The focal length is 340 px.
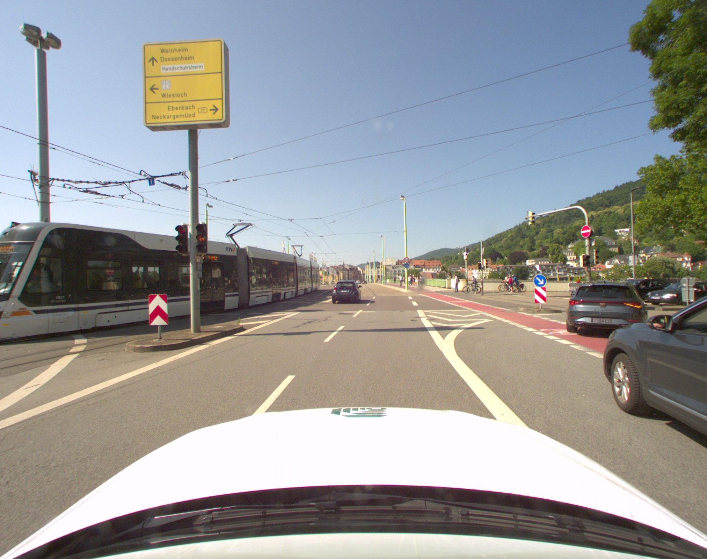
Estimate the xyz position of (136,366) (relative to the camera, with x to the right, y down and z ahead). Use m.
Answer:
(-4.03, 1.60, 6.30)

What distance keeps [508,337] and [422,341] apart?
7.47 feet

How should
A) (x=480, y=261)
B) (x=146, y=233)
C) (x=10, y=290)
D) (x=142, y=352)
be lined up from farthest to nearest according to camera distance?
(x=480, y=261) > (x=146, y=233) > (x=10, y=290) > (x=142, y=352)

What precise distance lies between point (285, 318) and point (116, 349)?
248 inches

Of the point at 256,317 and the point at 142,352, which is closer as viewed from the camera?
the point at 142,352

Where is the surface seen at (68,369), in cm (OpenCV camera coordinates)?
(-522, 163, 622)

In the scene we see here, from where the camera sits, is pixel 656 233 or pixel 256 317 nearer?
pixel 256 317

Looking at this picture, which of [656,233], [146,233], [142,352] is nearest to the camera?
[142,352]

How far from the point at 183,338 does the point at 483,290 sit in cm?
2629

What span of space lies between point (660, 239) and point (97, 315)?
4954cm

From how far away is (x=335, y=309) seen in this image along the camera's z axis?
57.0ft

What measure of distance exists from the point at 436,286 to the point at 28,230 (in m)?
40.3

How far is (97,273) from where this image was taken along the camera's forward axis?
454 inches

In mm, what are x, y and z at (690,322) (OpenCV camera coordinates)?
(3172, 403, 3181)

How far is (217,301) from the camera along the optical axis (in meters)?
16.9

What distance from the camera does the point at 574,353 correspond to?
6.69 m

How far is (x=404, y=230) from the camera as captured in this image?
1526 inches

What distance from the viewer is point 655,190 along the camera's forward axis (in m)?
36.0

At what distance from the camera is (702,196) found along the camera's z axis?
30.1 metres

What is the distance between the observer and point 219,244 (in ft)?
56.4

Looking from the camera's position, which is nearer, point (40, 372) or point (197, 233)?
point (40, 372)

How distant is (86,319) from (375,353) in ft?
33.7

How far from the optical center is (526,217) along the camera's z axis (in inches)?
876
